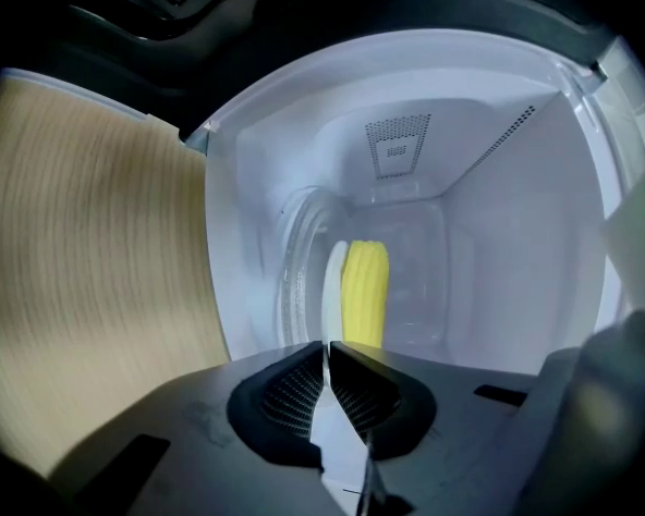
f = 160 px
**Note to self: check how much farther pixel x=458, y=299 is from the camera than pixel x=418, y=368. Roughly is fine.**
That's about 6 inches.

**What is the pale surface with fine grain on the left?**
It is a wood-look surface, like a tabletop or floor.

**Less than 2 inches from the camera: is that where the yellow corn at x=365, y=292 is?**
nope

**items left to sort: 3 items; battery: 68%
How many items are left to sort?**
3 items

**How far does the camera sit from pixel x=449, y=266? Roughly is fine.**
Depth: 9 inches.

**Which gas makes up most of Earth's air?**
Nitrogen

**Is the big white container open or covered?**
Open

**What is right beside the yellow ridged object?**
A narrow white piece is right beside it, on its left.

